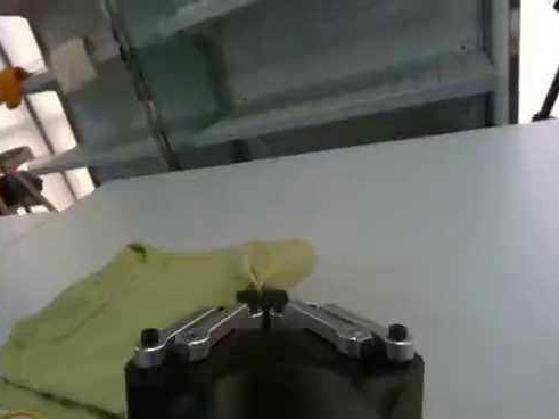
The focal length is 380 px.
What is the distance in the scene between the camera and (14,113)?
95.24 inches

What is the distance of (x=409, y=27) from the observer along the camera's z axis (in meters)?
1.244

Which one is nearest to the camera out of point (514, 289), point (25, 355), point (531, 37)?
point (514, 289)

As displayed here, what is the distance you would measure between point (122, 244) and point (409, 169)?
379mm

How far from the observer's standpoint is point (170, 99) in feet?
5.016

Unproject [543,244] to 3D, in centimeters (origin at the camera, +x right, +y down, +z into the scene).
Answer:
(19.3, 2.6, 28.8)

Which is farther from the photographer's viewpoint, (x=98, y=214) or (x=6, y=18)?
(x=6, y=18)

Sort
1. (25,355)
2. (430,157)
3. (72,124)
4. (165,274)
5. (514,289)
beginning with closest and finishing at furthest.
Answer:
1. (514,289)
2. (25,355)
3. (165,274)
4. (430,157)
5. (72,124)

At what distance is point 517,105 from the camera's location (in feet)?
2.779

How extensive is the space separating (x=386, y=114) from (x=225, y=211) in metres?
1.012

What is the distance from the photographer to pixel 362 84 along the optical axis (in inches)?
48.00

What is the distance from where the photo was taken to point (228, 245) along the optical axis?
413 millimetres

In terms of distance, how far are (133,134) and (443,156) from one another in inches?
59.02

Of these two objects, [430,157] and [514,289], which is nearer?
[514,289]

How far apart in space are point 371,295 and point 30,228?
67.1cm

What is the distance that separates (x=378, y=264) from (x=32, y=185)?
2682 mm

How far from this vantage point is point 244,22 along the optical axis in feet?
4.590

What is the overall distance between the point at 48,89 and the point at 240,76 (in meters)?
0.911

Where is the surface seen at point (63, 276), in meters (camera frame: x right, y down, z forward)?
(-0.277, 0.085, 0.460)

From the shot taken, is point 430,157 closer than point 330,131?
Yes

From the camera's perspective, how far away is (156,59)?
4.751 feet

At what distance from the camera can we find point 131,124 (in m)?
1.815

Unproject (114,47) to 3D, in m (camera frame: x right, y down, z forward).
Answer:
(-0.540, -0.529, 1.199)
